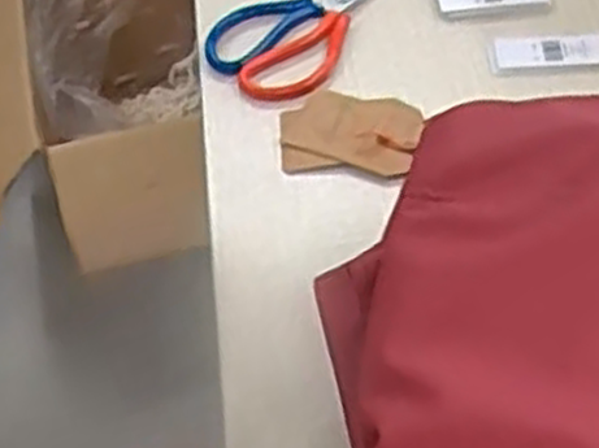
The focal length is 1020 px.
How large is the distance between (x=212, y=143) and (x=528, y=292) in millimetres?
351

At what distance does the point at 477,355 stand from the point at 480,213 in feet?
0.238

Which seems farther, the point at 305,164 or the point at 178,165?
the point at 178,165

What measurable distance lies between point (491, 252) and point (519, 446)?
0.286 feet

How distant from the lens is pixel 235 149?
2.366 feet

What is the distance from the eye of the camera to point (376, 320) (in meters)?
0.453

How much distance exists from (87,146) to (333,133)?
70.8 centimetres

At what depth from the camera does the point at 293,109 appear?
73.4 cm

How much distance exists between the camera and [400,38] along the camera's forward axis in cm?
76.3

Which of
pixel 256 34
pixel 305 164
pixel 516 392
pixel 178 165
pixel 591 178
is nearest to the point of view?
pixel 516 392

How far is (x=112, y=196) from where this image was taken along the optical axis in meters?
1.386

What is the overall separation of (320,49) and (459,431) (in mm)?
421

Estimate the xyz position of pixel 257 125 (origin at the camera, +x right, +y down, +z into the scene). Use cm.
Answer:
(-3.0, -7.1, 73.2)

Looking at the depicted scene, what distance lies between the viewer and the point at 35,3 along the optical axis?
1571 mm

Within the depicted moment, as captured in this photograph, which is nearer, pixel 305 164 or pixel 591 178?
pixel 591 178

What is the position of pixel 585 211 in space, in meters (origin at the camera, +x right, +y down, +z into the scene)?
(0.125, -0.006, 0.443)

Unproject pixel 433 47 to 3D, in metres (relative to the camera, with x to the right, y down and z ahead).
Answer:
(0.100, -0.133, 0.755)

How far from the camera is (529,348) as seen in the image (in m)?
0.415

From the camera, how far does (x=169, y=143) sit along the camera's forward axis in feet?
4.394

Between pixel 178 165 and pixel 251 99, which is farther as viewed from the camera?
pixel 178 165

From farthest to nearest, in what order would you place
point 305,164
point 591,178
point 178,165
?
point 178,165 > point 305,164 > point 591,178

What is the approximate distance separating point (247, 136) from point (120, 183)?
0.676 meters

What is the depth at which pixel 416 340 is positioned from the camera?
0.431 m
